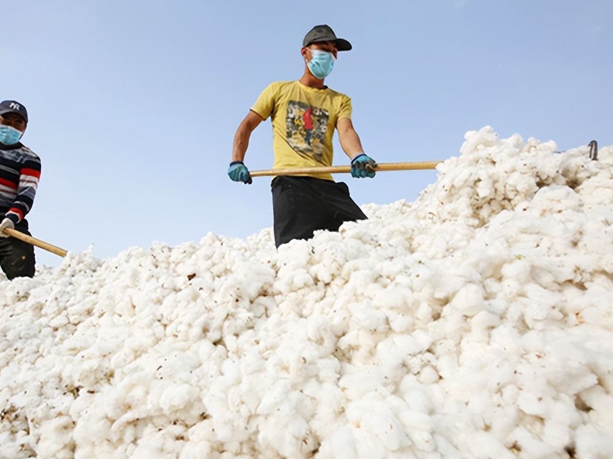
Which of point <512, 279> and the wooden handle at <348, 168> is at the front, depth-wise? point <512, 279>
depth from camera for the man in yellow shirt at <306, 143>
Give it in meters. ~2.083 m
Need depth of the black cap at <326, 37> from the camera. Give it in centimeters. ~212.7 cm
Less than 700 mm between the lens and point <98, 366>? no
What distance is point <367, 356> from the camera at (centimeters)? ~102.9 cm
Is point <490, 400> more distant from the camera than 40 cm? yes
